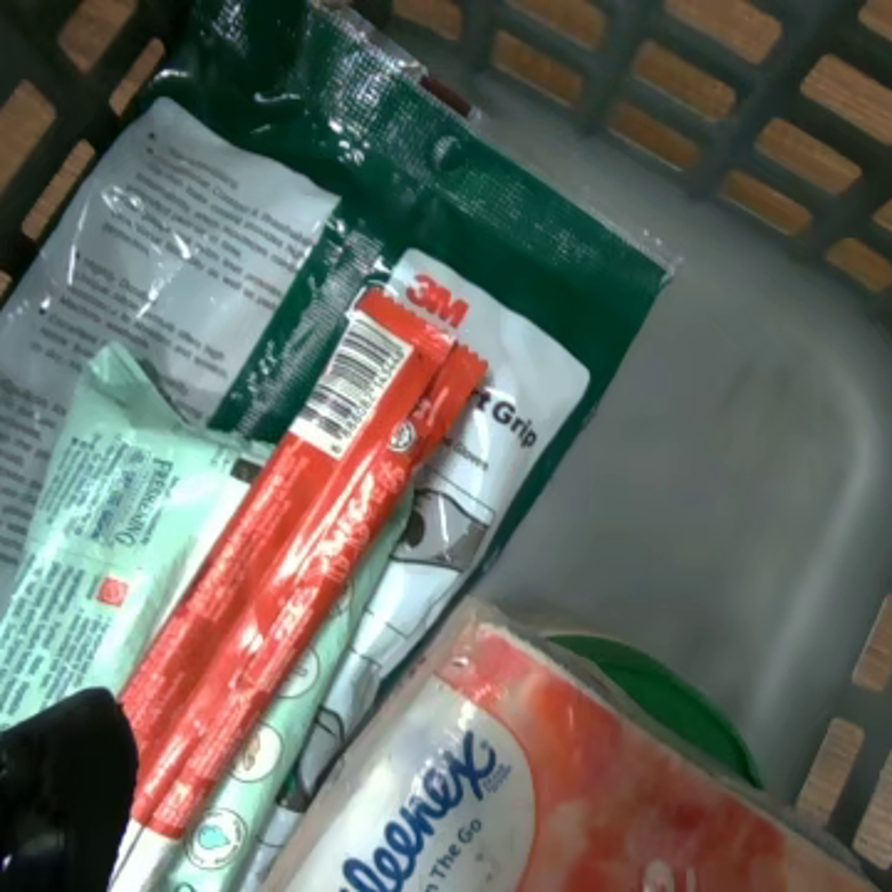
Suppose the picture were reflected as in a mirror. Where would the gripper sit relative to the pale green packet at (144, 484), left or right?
left
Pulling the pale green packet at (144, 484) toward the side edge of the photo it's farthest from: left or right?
right
